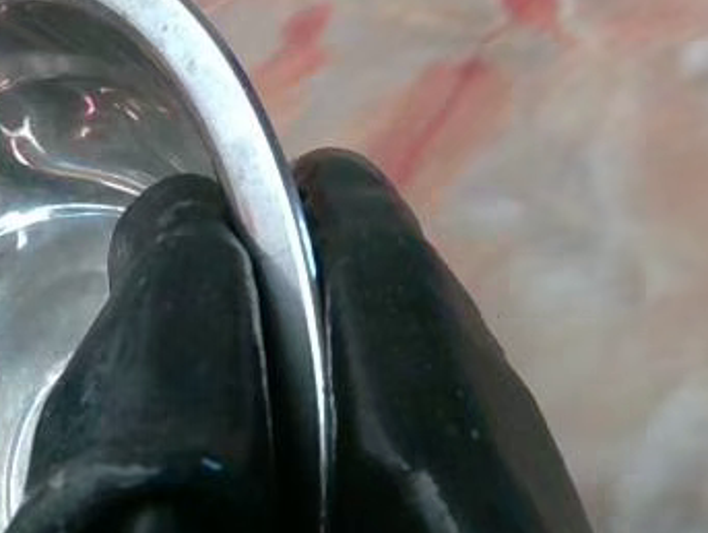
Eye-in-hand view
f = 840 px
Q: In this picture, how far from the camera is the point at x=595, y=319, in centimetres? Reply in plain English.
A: In this image, the depth of the point at x=595, y=319 is roughly 16.9 cm.
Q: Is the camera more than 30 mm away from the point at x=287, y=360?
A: yes
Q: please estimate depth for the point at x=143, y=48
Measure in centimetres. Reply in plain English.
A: In camera coordinates, the point at x=143, y=48 has a depth of 8.8 cm.
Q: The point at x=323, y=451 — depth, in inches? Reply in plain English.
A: The point at x=323, y=451 lies at roughly 2.5 in from the camera.
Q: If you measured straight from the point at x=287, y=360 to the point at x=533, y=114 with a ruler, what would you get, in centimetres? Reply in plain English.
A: The distance separating the point at x=287, y=360 and the point at x=533, y=114 is roughly 16.1 cm.
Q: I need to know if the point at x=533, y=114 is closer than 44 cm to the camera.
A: yes
